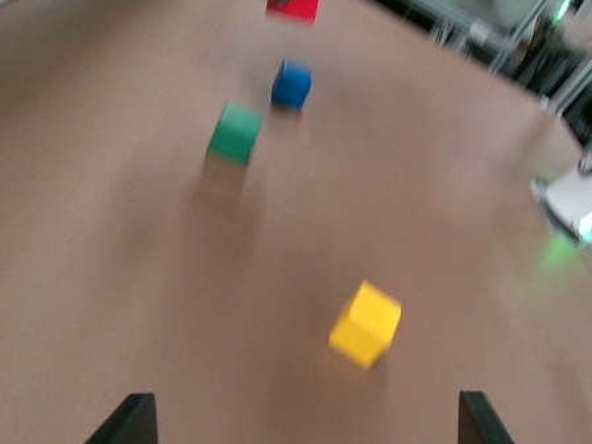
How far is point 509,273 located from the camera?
74.4cm

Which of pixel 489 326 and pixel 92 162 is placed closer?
pixel 92 162

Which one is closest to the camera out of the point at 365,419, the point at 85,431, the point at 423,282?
the point at 85,431

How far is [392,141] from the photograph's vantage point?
0.890m

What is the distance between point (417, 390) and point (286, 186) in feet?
0.981

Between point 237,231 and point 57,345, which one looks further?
point 237,231

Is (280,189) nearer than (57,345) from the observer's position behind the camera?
No

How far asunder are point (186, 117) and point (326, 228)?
237 millimetres

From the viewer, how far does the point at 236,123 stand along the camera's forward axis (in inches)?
24.89

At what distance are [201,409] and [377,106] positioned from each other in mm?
712

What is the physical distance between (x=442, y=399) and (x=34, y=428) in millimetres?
367

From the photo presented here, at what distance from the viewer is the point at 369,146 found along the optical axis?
0.843 meters

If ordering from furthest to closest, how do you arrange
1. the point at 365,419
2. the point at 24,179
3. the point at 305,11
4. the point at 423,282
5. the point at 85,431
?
the point at 423,282
the point at 305,11
the point at 24,179
the point at 365,419
the point at 85,431

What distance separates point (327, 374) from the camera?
490 millimetres

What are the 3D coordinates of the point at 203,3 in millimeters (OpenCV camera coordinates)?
(-174, -415, 972)

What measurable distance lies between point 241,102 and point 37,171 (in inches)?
13.09

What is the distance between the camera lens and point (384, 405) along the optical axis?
491 millimetres

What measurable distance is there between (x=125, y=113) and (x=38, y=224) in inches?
8.38

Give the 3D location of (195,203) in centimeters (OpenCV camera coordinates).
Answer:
(-11.0, -2.1, 57.7)

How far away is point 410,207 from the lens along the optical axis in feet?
2.488

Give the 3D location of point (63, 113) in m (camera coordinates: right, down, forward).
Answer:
(-0.259, -0.122, 0.592)

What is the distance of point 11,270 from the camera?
0.435 meters

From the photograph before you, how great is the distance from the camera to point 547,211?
96.6 centimetres
